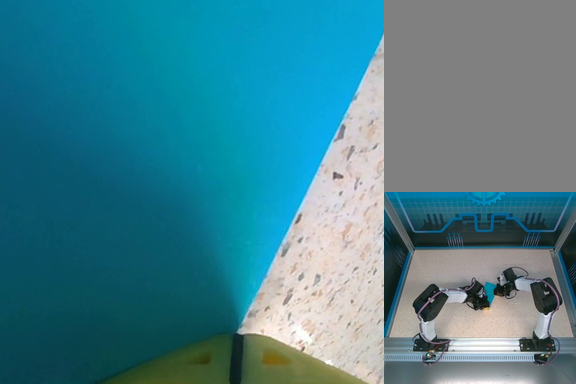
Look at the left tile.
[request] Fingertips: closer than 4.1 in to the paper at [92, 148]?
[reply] yes
